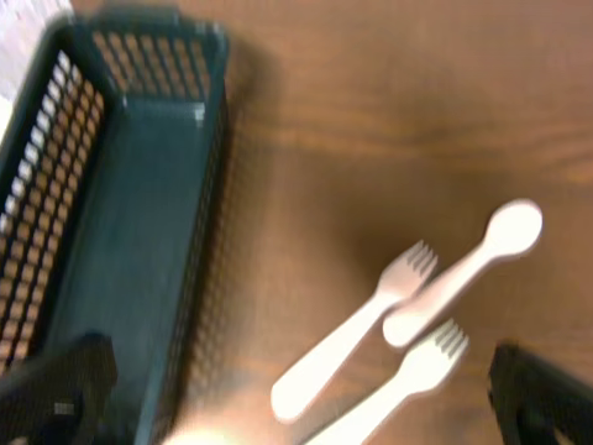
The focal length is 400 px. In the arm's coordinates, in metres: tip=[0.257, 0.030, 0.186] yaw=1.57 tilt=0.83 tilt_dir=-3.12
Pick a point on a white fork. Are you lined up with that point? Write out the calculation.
White fork: pixel (433, 357)
Going straight down, the gripper lands at: (307, 383)
Offset right in the image ≈ 0.089 m
Offset up in the image ≈ 0.017 m
Image right, in the arm's axes = (cos(yaw), sin(yaw)) = (cos(1.57), sin(1.57)) = (0.001, 1.000)
Image up, in the arm's axes = (-sin(yaw), cos(yaw)) = (-1.000, 0.001)
Move = offset right * image right + offset up * image up = 0.089 * (0.001, 1.000) + 0.017 * (-1.000, 0.001) = (-0.017, 0.089) m
Goal = tip + move = (0.257, 0.030) + (-0.017, 0.089) = (0.240, 0.119) m
Distance to move = sqrt((-0.017)^2 + 0.089^2) = 0.091 m
Lined up (within 0.02 m)? 0.091 >= 0.02, so no
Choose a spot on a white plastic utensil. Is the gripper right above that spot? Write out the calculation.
White plastic utensil: pixel (515, 221)
Going straight down, the gripper lands at: (307, 383)
Offset right in the image ≈ 0.167 m
Offset up in the image ≈ 0.120 m
Image right, in the arm's axes = (cos(yaw), sin(yaw)) = (cos(1.57), sin(1.57)) = (0.001, 1.000)
Image up, in the arm's axes = (-sin(yaw), cos(yaw)) = (-1.000, 0.001)
Move = offset right * image right + offset up * image up = 0.167 * (0.001, 1.000) + 0.120 * (-1.000, 0.001) = (-0.120, 0.167) m
Goal = tip + move = (0.257, 0.030) + (-0.120, 0.167) = (0.137, 0.197) m
Distance to move = sqrt((-0.120)^2 + 0.167^2) = 0.206 m
Lined up (within 0.02 m)? 0.206 >= 0.02, so no
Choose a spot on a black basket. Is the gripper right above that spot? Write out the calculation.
Black basket: pixel (75, 265)
Going straight down, the gripper lands at: (307, 383)
Offset right in the image ≈ -0.177 m
Offset up in the image ≈ 0.083 m
Image right, in the arm's axes = (cos(yaw), sin(yaw)) = (cos(1.57), sin(1.57)) = (0.001, 1.000)
Image up, in the arm's axes = (-sin(yaw), cos(yaw)) = (-1.000, 0.001)
Move = offset right * image right + offset up * image up = -0.177 * (0.001, 1.000) + 0.083 * (-1.000, 0.001) = (-0.083, -0.177) m
Goal = tip + move = (0.257, 0.030) + (-0.083, -0.177) = (0.174, -0.147) m
Distance to move = sqrt((-0.083)^2 + (-0.177)^2) = 0.195 m
Lined up (within 0.02 m)? 0.195 >= 0.02, so no
